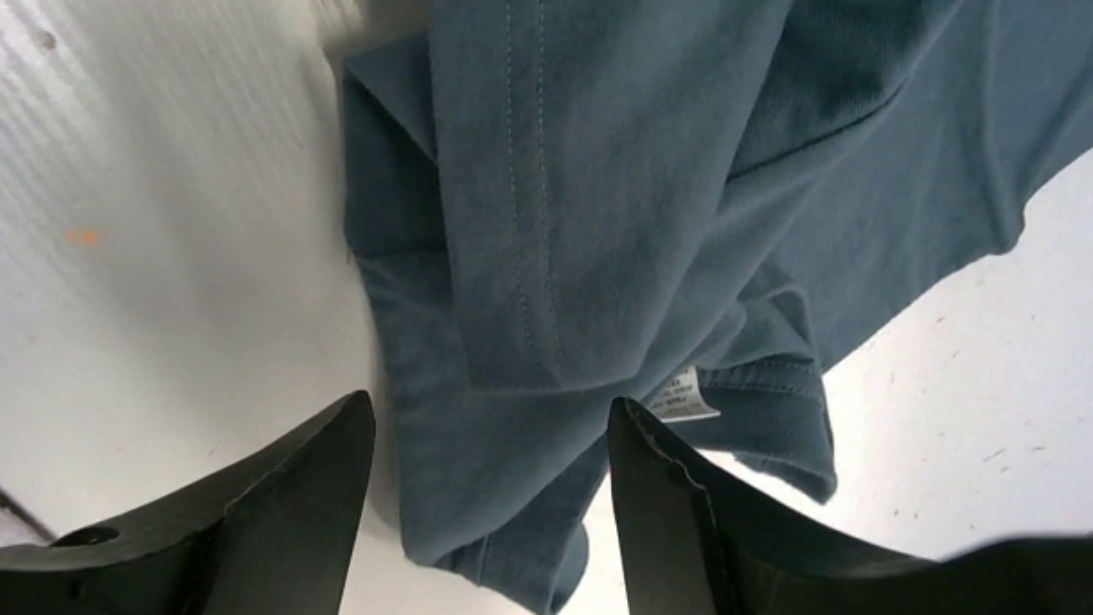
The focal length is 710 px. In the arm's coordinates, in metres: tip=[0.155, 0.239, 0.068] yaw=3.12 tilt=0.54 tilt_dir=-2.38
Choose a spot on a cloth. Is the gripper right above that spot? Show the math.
Cloth: at (700, 128)
Where the gripper would land: (474, 389)
Offset right in the image ≈ 0.050 m
Offset up in the image ≈ 0.053 m
Image right, in the arm's axes = (cos(yaw), sin(yaw)) = (cos(3.12), sin(3.12)) = (-1.000, 0.022)
Image up, in the arm's axes = (-sin(yaw), cos(yaw)) = (-0.022, -1.000)
Move = offset right * image right + offset up * image up = 0.050 * (-1.000, 0.022) + 0.053 * (-0.022, -1.000) = (-0.051, -0.052) m
Target = tip + move = (0.155, 0.239) + (-0.051, -0.052) = (0.104, 0.187) m
Distance to move = sqrt((-0.051)^2 + (-0.052)^2) = 0.073 m
Lined up (within 0.02 m)? 0.073 >= 0.02, so no
